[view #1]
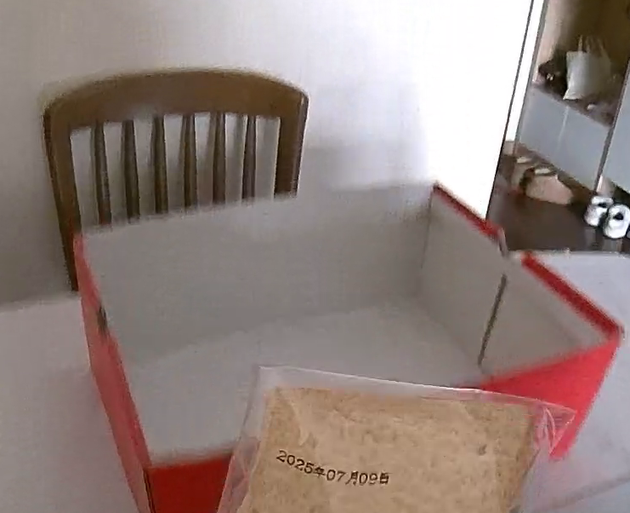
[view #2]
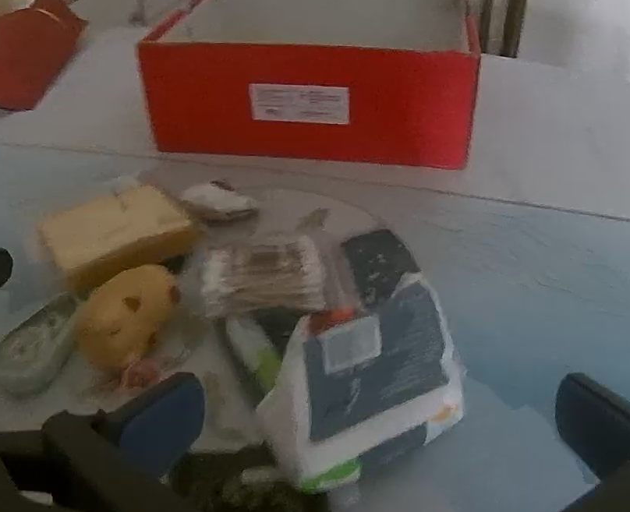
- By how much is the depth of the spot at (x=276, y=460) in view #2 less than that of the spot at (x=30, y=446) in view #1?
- 11.5 cm.
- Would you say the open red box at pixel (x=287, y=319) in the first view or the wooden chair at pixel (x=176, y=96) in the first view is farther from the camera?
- The wooden chair.
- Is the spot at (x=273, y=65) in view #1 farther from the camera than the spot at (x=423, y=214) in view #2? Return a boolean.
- True
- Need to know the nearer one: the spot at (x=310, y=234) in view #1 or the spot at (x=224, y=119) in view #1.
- The spot at (x=310, y=234) in view #1.
